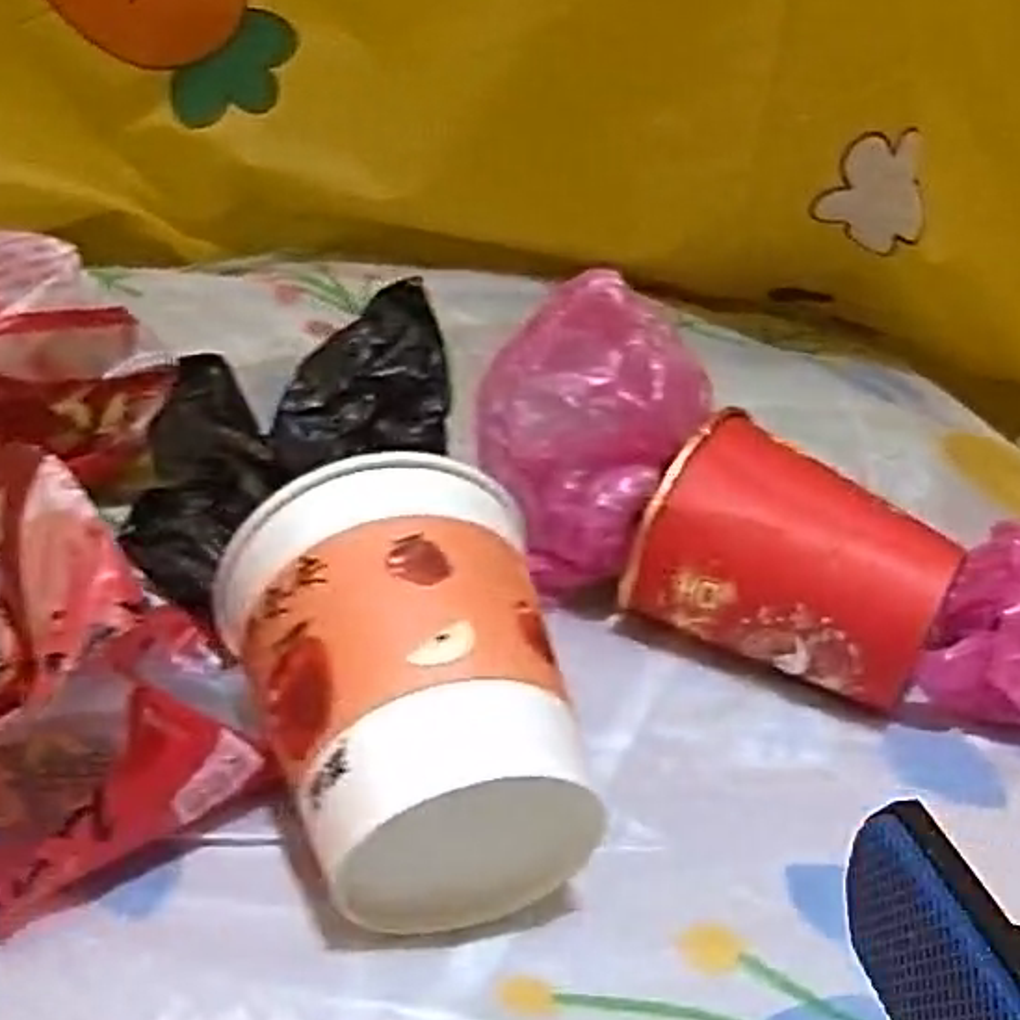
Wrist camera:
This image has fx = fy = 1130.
A ruler laid along the orange apple-print cup at pixel (374, 602) would read about 9.8 cm.
Seen from the camera, the orange apple-print cup at pixel (374, 602) lies at a depth of 21.5 cm.
A string stretched from the red paper cup at pixel (757, 552) to the orange apple-print cup at pixel (374, 602) would measure 12.7 cm.
